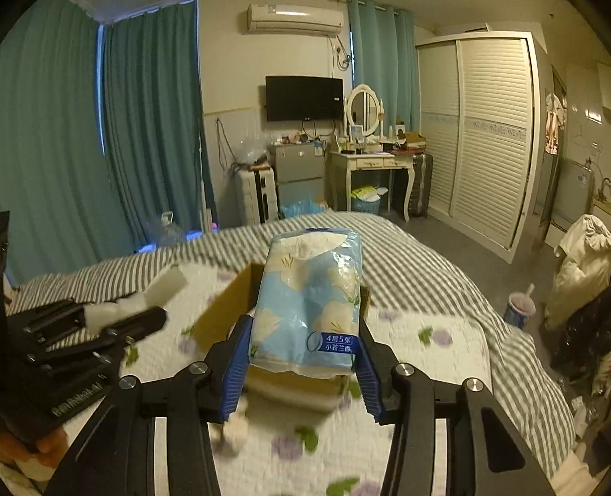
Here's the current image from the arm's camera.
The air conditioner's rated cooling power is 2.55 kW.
[request] What is the depth value of the wardrobe @ column 486, row 137?
[reply] 1.59 meters
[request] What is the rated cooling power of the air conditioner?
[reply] The air conditioner's rated cooling power is 2.55 kW.
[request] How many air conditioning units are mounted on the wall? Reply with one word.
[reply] One
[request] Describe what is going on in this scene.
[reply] A black gripper holds a light blue flowered packet above a bed with a striped and floral cover, with an open cardboard box behind the packet. Another black gripper is visible on the left. The bedroom behind has teal curtains, a television, a dressing table with a mirror and a white wardrobe.
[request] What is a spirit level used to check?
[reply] Whether a surface is level
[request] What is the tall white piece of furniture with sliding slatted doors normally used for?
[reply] Storing clothes
[request] What is the distance between the camera and the surface at column 270, row 177?
[reply] 1.82 meters
[request] Between the blue flowered tissue pack @ column 308, row 305 and the spot @ column 150, row 149, which is nearer the lens?
[reply] the blue flowered tissue pack
[request] Between the blue flowered tissue pack @ column 308, row 305 and the spot @ column 150, row 149, how far is it?
[reply] 2.30 meters
